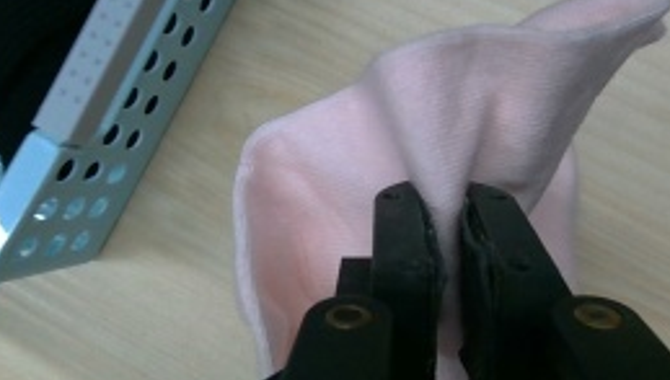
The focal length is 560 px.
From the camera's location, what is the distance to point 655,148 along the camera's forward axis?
0.212 meters

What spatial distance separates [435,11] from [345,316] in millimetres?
185

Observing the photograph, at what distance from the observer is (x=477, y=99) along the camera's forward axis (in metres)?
0.109

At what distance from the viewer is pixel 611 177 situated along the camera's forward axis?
8.44 inches

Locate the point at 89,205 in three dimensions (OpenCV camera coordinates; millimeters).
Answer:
(-91, 6, 220)

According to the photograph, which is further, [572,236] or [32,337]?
[32,337]

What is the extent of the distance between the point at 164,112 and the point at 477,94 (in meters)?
0.161

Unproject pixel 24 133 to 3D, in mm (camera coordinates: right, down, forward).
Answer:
(-123, -23, 236)

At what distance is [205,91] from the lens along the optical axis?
24.5 centimetres

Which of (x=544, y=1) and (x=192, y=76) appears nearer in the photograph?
(x=544, y=1)

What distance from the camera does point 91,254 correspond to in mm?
244

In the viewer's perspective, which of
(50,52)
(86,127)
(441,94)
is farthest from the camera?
(50,52)

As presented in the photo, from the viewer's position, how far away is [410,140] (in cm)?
11.1

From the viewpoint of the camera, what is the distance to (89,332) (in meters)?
0.251

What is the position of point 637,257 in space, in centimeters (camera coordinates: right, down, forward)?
(12.0, 2.7, 21.2)

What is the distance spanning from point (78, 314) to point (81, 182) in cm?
7.5

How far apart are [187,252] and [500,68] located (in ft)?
0.575

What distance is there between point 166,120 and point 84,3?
55mm

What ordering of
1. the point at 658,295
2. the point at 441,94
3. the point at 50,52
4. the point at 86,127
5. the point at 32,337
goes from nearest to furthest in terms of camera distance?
1. the point at 441,94
2. the point at 86,127
3. the point at 658,295
4. the point at 50,52
5. the point at 32,337

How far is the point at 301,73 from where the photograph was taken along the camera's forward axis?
23.8cm

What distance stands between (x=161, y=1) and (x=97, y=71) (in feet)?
0.091

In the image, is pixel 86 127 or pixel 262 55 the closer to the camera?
pixel 86 127

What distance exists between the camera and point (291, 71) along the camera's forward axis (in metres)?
0.239
